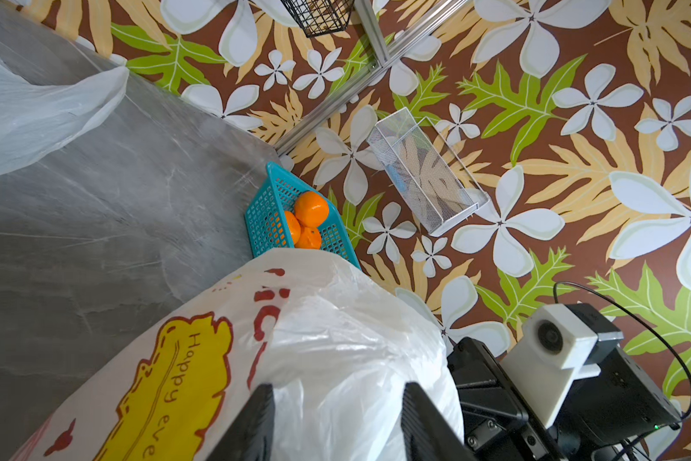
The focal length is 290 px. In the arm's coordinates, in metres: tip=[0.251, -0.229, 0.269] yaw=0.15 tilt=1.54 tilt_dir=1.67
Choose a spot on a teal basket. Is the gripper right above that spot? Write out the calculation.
Teal basket: pixel (263, 204)
Spot straight below the gripper: (308, 414)
Offset right in the picture ≈ 0.018 m, ignoring height (the point only appears left of the landing spot because of the viewpoint)
Offset up in the picture ≈ 0.414 m
Picture right, in the arm's axes = (cos(yaw), sin(yaw)) = (cos(0.15), sin(0.15)) = (0.989, 0.149)
Picture up, in the arm's axes = (-sin(yaw), cos(yaw)) = (-0.149, 0.989)
Move = offset right × picture right + offset up × picture up = 0.018 × (0.989, 0.149) + 0.414 × (-0.149, 0.989) = (-0.044, 0.412) m
Goal = tip + move = (0.251, -0.229) + (-0.044, 0.412) = (0.207, 0.183) m
Distance to move = √((-0.044)² + 0.412²) = 0.414 m
Lined up (within 0.02 m)? 0.414 ≥ 0.02, so no
